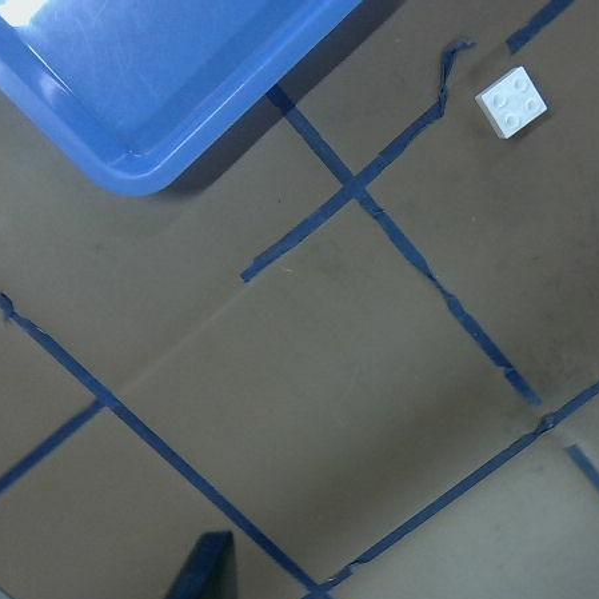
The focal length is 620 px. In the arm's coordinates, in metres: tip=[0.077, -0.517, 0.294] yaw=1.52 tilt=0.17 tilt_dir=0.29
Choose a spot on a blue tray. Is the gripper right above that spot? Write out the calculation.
Blue tray: at (134, 86)
Going straight down, the gripper lands at: (369, 300)
Gap right in the image ≈ -0.149 m
Gap up in the image ≈ 0.148 m
Image right, in the arm's axes = (cos(yaw), sin(yaw)) = (cos(1.52), sin(1.52)) = (0.051, 0.999)
Image up, in the arm's axes = (-sin(yaw), cos(yaw)) = (-0.999, 0.051)
Move = gap right × image right + gap up × image up = -0.149 × (0.051, 0.999) + 0.148 × (-0.999, 0.051) = (-0.155, -0.141) m
New position = tip + move = (0.077, -0.517) + (-0.155, -0.141) = (-0.078, -0.658) m
Length of the move = √((-0.155)² + (-0.141)²) = 0.210 m
Lined up (within 0.02 m)? 0.210 ≥ 0.02, so no
